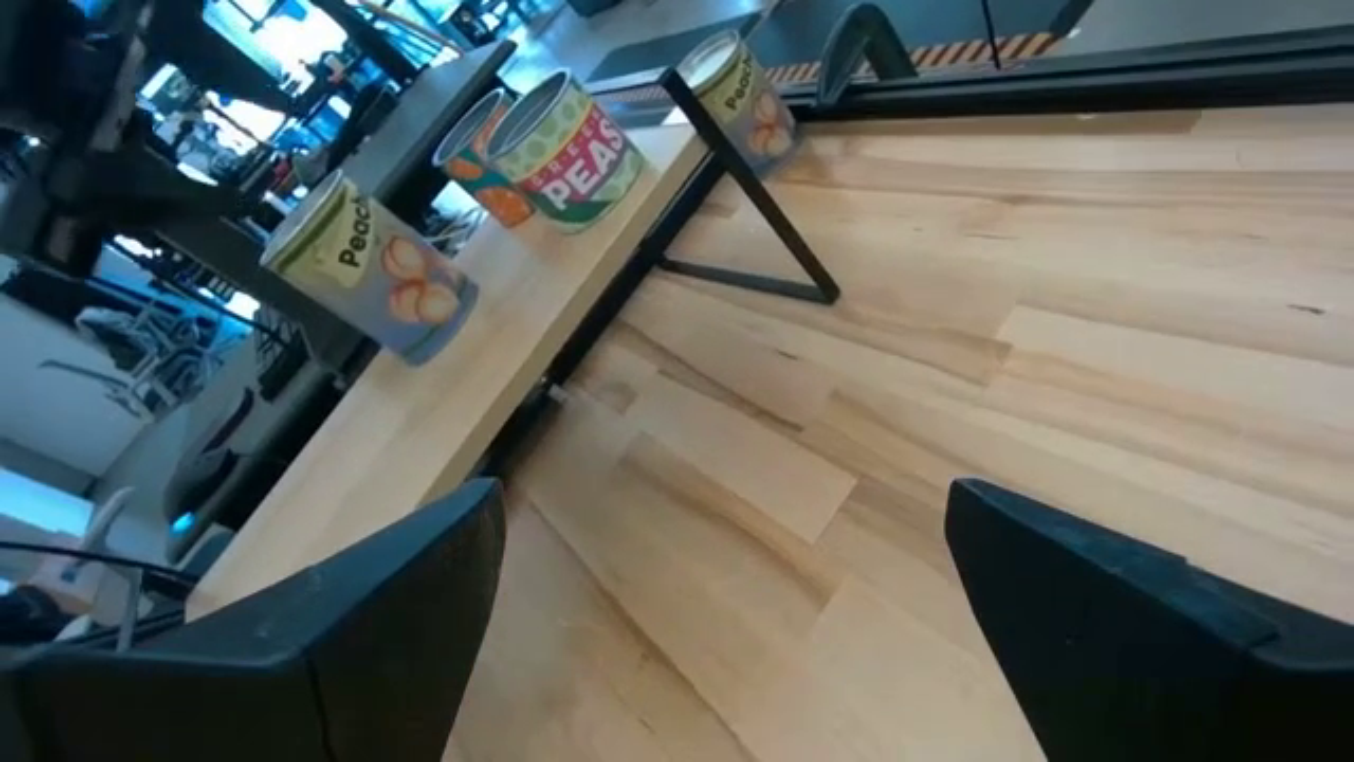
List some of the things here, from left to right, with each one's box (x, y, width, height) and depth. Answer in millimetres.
green pear can: [489, 70, 156, 163], 333 mm
green pear can: [677, 30, 118, 144], 518 mm

